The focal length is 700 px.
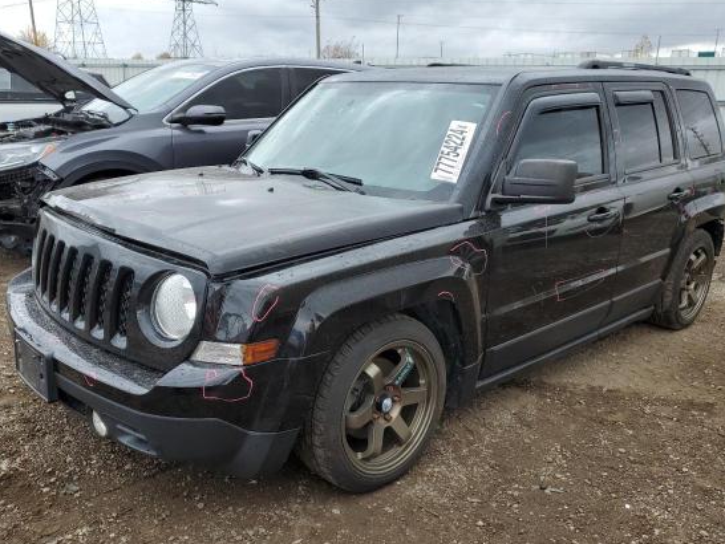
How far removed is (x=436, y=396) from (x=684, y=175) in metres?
2.60

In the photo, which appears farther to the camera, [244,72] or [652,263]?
[244,72]

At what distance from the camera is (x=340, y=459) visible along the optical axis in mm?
2778

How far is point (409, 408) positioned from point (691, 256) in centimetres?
286

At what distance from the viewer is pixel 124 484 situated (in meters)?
2.99

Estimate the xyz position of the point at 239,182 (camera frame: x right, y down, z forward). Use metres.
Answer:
(-0.62, -0.45, 3.52)

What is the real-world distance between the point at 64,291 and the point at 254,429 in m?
1.06

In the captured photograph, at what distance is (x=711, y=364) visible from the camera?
4685 millimetres

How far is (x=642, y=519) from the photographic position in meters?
2.94

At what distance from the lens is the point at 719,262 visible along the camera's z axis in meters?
7.39

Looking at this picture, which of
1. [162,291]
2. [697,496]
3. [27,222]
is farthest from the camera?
[27,222]

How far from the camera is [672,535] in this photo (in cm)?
284

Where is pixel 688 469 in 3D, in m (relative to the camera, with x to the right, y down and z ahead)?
(1.55, 0.94, 3.35)

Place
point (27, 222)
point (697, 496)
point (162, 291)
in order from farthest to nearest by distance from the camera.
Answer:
point (27, 222)
point (697, 496)
point (162, 291)

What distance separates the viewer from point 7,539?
263cm

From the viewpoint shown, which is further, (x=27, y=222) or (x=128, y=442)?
(x=27, y=222)

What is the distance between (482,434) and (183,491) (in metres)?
1.50

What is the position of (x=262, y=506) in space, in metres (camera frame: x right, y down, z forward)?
(-0.42, 0.97, 2.90)

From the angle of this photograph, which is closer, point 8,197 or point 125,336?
point 125,336

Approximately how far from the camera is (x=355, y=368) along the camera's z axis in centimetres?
269

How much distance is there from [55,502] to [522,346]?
89.7 inches

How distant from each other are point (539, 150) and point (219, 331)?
196 centimetres

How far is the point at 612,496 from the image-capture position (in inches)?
122
